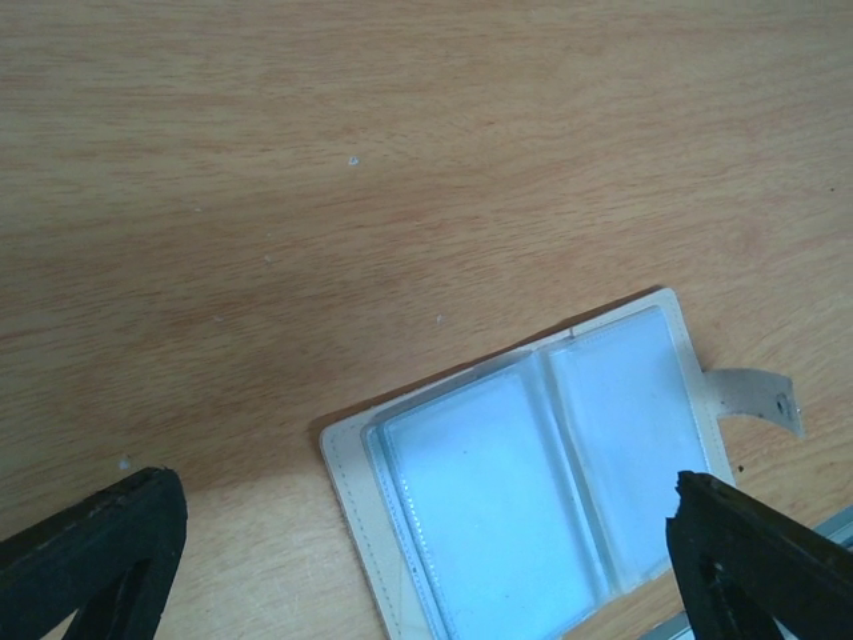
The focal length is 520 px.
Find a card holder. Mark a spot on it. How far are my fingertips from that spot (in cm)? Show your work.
Where the fingertips would meet: pixel (425, 501), depth ≈ 9.5 cm
Card holder: pixel (508, 496), depth ≈ 17.9 cm
Ahead = object depth - fingertip depth = 17.9 - 9.5 = 8.4 cm
Right of the fingertips ≈ 2.9 cm
Down from the fingertips ≈ 2.8 cm
Distance = √(ahead² + right² + down²) = √(8.4² + 2.9² + 2.8²) = 9.3 cm
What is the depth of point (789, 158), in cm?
26.0
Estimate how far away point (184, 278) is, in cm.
15.2
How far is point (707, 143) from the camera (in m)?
0.239
